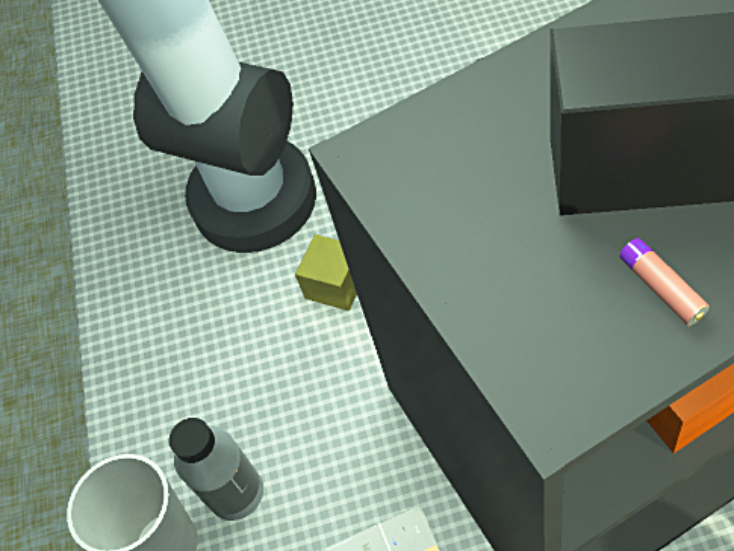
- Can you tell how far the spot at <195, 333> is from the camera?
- Roughly 89.8 centimetres.
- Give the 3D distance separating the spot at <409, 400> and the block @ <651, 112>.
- ~36.8 centimetres
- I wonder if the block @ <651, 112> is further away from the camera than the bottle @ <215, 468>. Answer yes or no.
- No.
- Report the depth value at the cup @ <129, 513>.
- Maybe 78.1 centimetres.
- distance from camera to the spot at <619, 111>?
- It's about 43.4 centimetres away.
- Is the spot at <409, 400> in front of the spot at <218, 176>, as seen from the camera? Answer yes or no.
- Yes.
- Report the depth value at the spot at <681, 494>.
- The spot at <681, 494> sits about 73.6 centimetres away.
